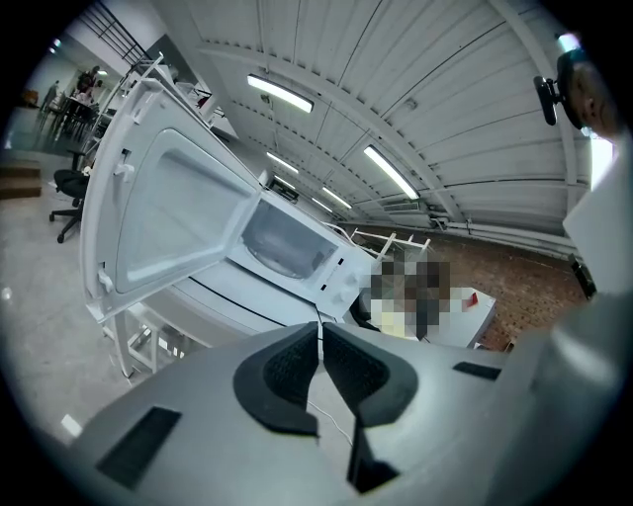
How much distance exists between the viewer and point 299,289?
466 millimetres

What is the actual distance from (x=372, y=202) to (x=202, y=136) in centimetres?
418.8

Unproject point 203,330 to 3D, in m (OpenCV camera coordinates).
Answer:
(-0.178, 0.125, 0.184)

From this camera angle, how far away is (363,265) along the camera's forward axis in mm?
447

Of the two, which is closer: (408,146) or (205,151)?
(205,151)

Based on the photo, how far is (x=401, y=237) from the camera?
10.933 feet

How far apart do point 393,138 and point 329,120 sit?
1.206 m

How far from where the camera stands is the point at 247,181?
0.917 ft

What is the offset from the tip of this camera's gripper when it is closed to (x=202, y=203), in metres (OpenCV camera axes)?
(-0.197, -0.133, 0.095)

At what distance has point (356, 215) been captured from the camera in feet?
15.507

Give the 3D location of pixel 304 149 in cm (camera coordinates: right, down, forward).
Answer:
(-32.2, -261.5, 340.8)

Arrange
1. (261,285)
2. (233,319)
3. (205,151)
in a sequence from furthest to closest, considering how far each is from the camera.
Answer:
1. (261,285)
2. (233,319)
3. (205,151)

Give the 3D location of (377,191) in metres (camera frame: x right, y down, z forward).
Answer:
(1.565, -1.543, 3.543)

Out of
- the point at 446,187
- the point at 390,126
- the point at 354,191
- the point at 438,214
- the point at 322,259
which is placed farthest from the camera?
the point at 354,191

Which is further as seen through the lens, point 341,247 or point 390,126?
point 390,126

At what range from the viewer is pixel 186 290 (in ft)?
0.729

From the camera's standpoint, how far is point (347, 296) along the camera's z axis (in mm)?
452

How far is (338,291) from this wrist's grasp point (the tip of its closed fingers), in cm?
35.8

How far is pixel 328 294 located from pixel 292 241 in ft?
0.750

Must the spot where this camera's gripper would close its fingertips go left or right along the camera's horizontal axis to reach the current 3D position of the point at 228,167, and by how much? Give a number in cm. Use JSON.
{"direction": "left", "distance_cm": 14.7}

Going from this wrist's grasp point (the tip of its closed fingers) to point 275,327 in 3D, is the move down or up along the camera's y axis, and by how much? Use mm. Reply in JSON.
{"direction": "down", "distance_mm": 115}

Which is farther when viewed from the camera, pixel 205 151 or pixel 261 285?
pixel 261 285

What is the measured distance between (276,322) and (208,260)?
0.218m

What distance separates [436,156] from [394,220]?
2.295 m

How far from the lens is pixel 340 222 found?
4.688m

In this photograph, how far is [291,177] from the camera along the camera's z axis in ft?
14.070

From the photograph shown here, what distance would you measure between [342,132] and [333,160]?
105.8cm
